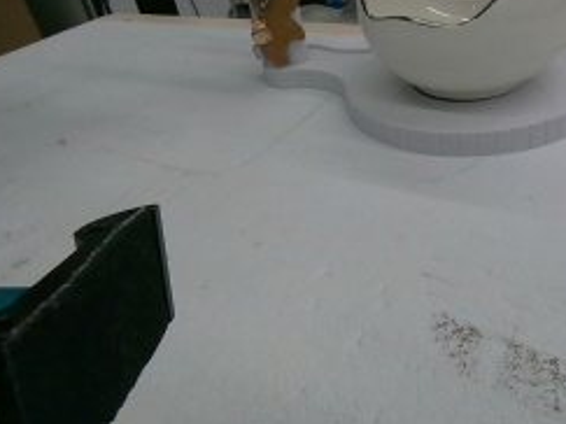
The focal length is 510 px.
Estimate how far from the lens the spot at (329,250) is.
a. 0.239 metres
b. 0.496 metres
a
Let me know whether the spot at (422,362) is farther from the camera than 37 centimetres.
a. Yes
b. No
b
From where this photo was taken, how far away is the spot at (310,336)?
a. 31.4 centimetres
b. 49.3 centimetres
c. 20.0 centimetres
c
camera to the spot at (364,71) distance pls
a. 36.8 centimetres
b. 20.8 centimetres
a
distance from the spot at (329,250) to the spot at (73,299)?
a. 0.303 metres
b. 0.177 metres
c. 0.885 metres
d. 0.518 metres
b
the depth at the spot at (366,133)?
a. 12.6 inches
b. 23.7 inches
a
